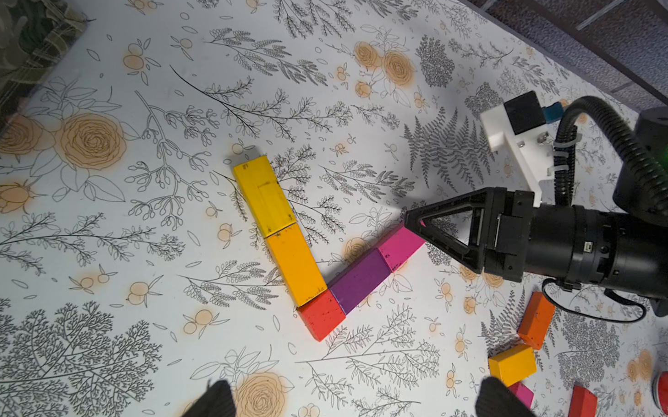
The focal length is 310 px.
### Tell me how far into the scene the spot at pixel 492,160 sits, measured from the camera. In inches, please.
about 15.5 inches

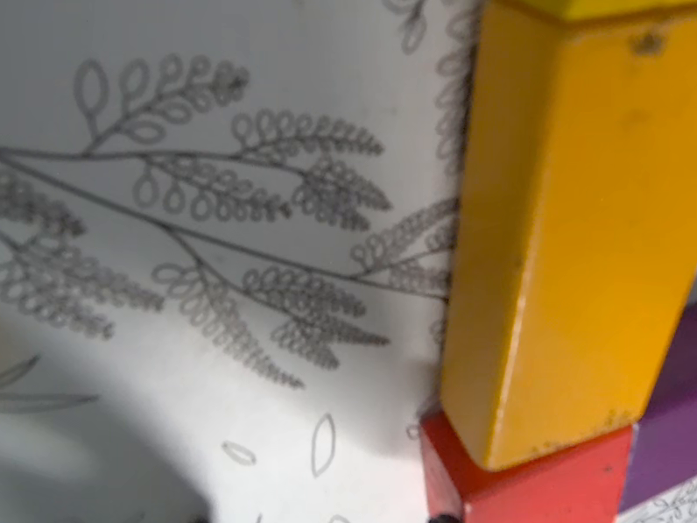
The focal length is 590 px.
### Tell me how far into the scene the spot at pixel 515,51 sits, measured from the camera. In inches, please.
about 2.3 inches

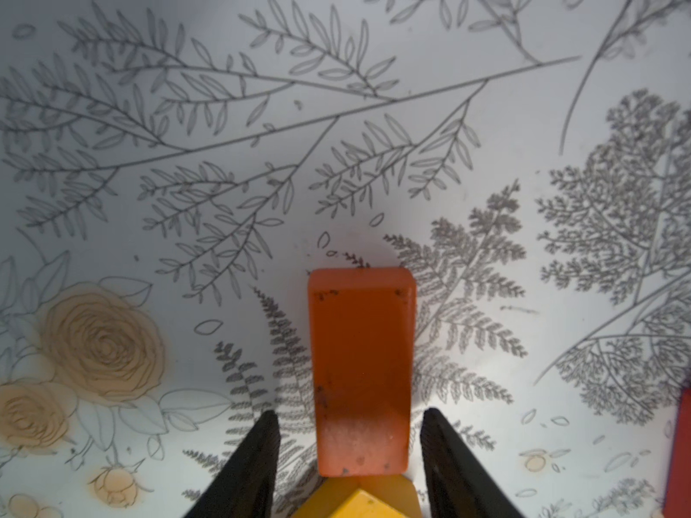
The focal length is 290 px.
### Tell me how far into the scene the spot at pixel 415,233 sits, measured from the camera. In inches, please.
about 3.4 inches

